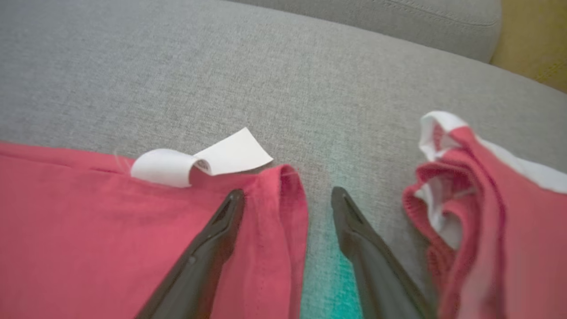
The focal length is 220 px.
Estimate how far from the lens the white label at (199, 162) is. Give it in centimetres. 9.7 centimetres from the camera.
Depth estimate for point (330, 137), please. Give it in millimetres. It's 123 millimetres away.
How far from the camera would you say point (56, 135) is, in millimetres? Close to 107 millimetres.
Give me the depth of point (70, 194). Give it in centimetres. Close to 9.1 centimetres.
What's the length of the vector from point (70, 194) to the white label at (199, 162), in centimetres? Straight line: 5.7 centimetres.
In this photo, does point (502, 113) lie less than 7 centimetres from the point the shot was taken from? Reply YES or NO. NO
